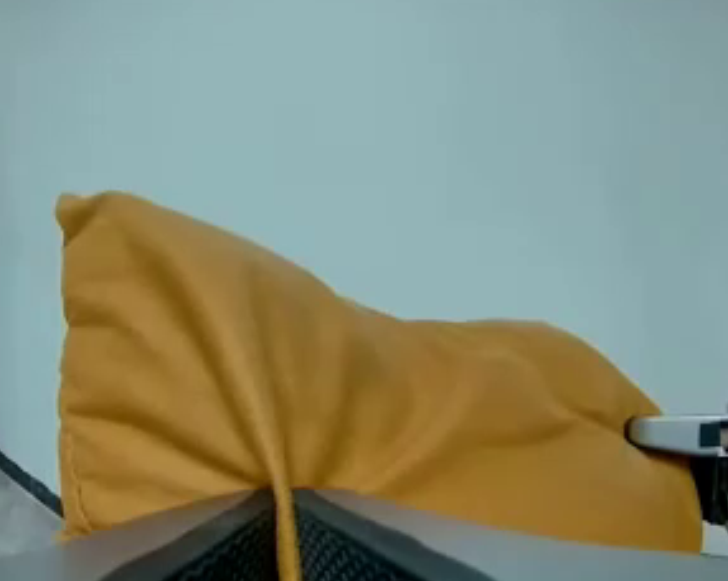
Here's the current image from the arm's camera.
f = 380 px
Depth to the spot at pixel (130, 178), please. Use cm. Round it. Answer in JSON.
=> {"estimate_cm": 86}
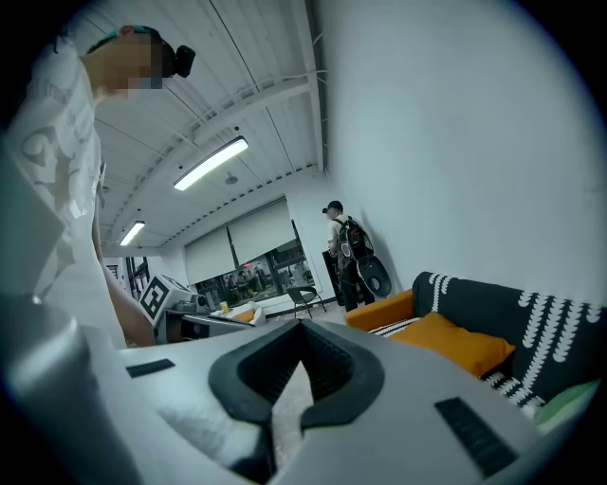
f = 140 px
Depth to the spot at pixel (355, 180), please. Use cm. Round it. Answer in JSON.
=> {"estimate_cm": 164}
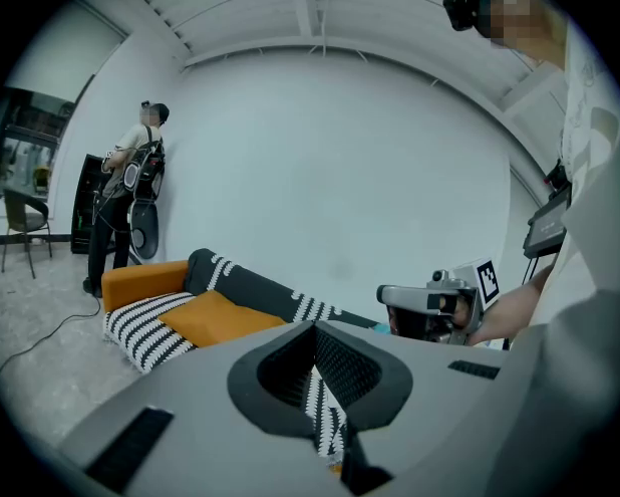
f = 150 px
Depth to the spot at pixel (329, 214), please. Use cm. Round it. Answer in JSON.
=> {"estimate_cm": 87}
